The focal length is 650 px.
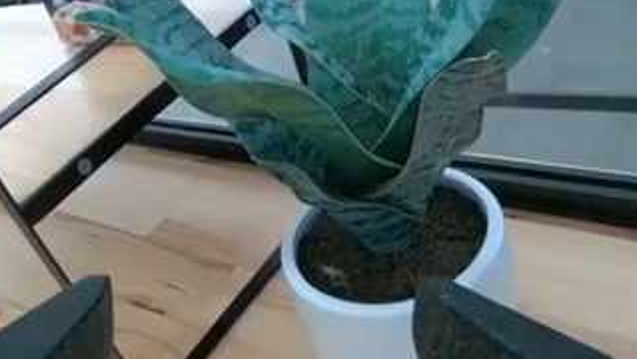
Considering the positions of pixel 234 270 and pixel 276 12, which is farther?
pixel 234 270

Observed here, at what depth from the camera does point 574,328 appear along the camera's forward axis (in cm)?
32.1

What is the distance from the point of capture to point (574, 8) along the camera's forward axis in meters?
2.36

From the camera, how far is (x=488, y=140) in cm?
189.0

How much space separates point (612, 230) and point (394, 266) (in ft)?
0.47

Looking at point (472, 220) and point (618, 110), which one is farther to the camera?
point (618, 110)

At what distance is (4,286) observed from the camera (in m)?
0.46

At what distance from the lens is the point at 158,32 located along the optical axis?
0.869 ft

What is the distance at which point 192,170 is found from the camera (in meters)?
0.52

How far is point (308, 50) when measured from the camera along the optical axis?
0.859 ft

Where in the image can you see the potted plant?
[390, 94]

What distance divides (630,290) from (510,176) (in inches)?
3.65

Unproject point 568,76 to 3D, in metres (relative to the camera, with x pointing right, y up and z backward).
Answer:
(0.716, 0.300, -2.049)

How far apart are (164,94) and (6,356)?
247 mm

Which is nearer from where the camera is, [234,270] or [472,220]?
[472,220]

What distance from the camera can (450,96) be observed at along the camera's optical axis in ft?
0.68

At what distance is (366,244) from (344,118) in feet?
0.19

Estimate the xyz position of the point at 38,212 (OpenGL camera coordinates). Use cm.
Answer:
(-11.7, -1.4, -25.5)
